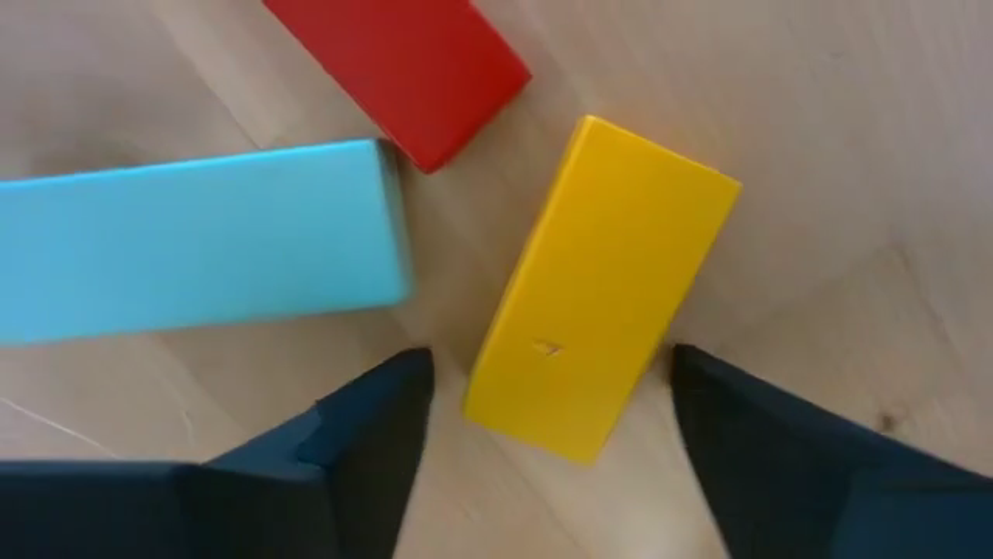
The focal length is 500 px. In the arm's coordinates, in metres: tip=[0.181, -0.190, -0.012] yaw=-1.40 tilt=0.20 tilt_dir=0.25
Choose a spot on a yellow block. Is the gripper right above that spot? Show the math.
Yellow block: pixel (604, 288)
Going straight down, the gripper lands at: (547, 371)
Gap right in the picture: about 0.009 m
Gap up in the picture: about 0.020 m
Picture right, in the arm's axes = (cos(yaw), sin(yaw)) = (cos(-1.40), sin(-1.40)) = (0.170, -0.985)
Picture up, in the arm's axes = (-sin(yaw), cos(yaw)) = (0.985, 0.170)
Move = gap right * picture right + gap up * picture up = 0.009 * (0.170, -0.985) + 0.020 * (0.985, 0.170) = (0.021, -0.005) m
New position = tip + move = (0.181, -0.190) + (0.021, -0.005) = (0.202, -0.195) m
Length of the move = sqrt(0.021^2 + (-0.005)^2) = 0.022 m
Lined up (within 0.02 m)? 0.022 >= 0.02, so no
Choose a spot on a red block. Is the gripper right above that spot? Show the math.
Red block: pixel (402, 62)
Going straight down, the gripper lands at: (547, 371)
Gap right in the picture: about -0.026 m
Gap up in the picture: about 0.059 m
Picture right, in the arm's axes = (cos(yaw), sin(yaw)) = (cos(-1.40), sin(-1.40)) = (0.170, -0.985)
Picture up, in the arm's axes = (-sin(yaw), cos(yaw)) = (0.985, 0.170)
Move = gap right * picture right + gap up * picture up = -0.026 * (0.170, -0.985) + 0.059 * (0.985, 0.170) = (0.054, 0.036) m
New position = tip + move = (0.181, -0.190) + (0.054, 0.036) = (0.235, -0.154) m
Length of the move = sqrt(0.054^2 + 0.036^2) = 0.065 m
Lined up (within 0.02 m)? 0.065 >= 0.02, so no
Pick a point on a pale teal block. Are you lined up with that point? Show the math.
Pale teal block: pixel (185, 241)
Going straight down, the gripper lands at: (547, 371)
Gap right in the picture: about -0.070 m
Gap up in the picture: about 0.029 m
Picture right, in the arm's axes = (cos(yaw), sin(yaw)) = (cos(-1.40), sin(-1.40)) = (0.170, -0.985)
Picture up, in the arm's axes = (-sin(yaw), cos(yaw)) = (0.985, 0.170)
Move = gap right * picture right + gap up * picture up = -0.070 * (0.170, -0.985) + 0.029 * (0.985, 0.170) = (0.017, 0.074) m
New position = tip + move = (0.181, -0.190) + (0.017, 0.074) = (0.198, -0.116) m
Length of the move = sqrt(0.017^2 + 0.074^2) = 0.076 m
Lined up (within 0.02 m)? 0.076 >= 0.02, so no
